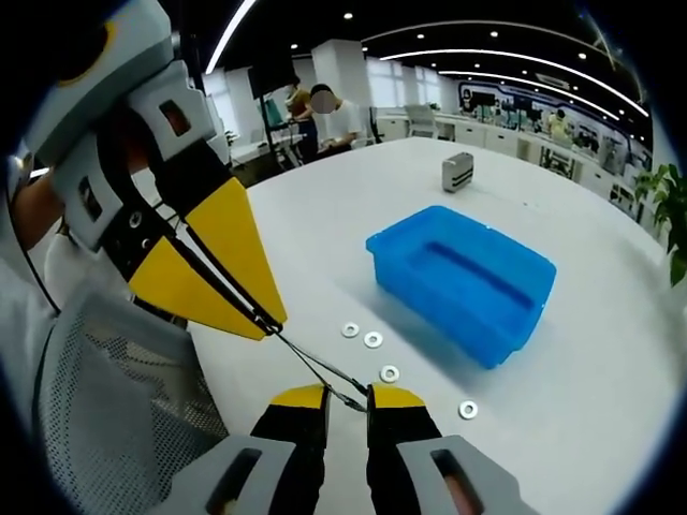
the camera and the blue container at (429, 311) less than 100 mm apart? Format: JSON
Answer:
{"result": false}
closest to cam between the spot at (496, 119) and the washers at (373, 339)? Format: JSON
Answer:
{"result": "washers at (373, 339)"}
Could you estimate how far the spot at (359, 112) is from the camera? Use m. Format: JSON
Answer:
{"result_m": 1.69}
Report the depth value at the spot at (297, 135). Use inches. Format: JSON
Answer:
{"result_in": 78}
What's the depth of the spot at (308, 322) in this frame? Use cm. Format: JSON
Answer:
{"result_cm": 22}
